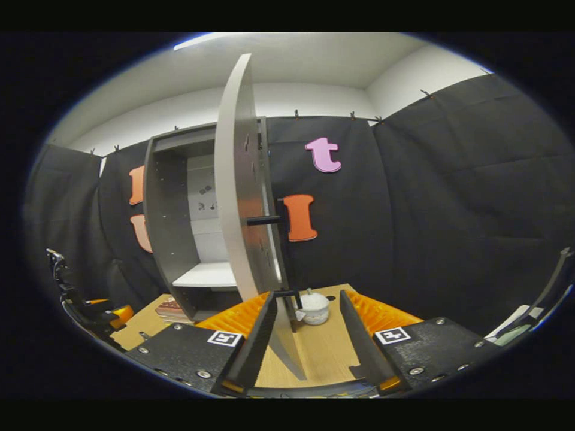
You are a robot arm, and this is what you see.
1. By how much does the camera's distance to the surface at (347, 125) exceed its distance to the white pot at (315, 308) (centimetres)?
By about 53.7 cm.
2. Tell which is farther away: the surface at (208, 243) or the surface at (188, 333).
the surface at (208, 243)
3. How far off is the surface at (330, 275) from whoever took this picture (centimetres)?
It's 112.0 cm away.
